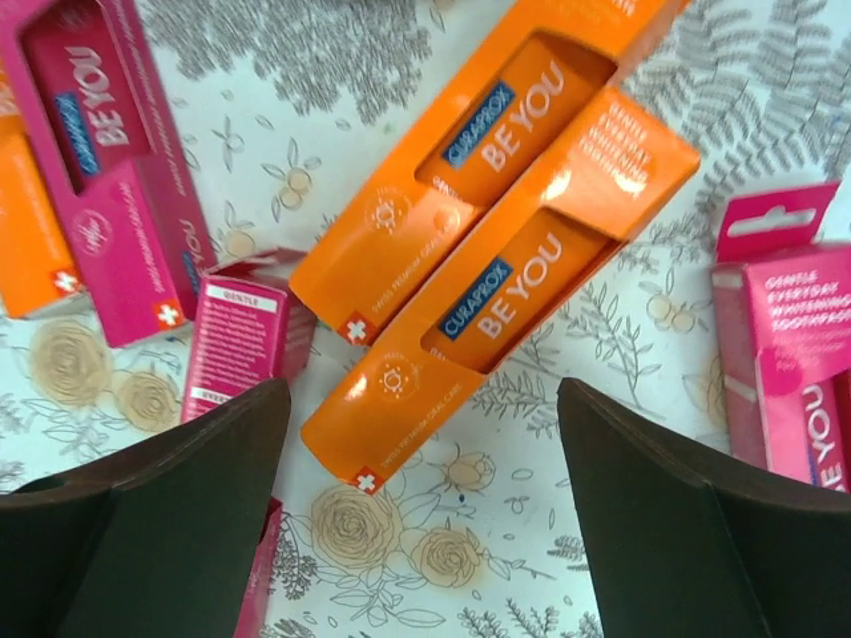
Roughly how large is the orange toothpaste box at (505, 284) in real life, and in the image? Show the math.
Physical size ~ 15.6 cm
Edge pixels: (332, 472), (657, 121)
Apparent size = sqrt((657 - 332)**2 + (472 - 121)**2) = 478 px
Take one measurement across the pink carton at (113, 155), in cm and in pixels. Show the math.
Physical size ~ 4.9 cm
Edge pixels: (45, 179), (176, 135)
Apparent size = sqrt((176 - 45)**2 + (179 - 135)**2) = 138 px
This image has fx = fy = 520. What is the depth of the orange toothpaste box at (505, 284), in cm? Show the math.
Distance from the camera = focal length * physical size / apparent size = 520 * 15.6 / 478 = 17.0 cm
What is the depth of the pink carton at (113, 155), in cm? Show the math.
Distance from the camera = focal length * physical size / apparent size = 520 * 4.9 / 138 = 18.5 cm
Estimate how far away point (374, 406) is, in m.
0.177
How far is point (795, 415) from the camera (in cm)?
16.2
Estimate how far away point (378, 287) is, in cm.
17.5
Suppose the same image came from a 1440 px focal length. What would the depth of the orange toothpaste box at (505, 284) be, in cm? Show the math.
Distance from the camera = focal length * physical size / apparent size = 1440 * 15.6 / 478 = 47.0 cm
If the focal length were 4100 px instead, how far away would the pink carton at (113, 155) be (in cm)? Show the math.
Distance from the camera = focal length * physical size / apparent size = 4100 * 4.9 / 138 = 145.6 cm
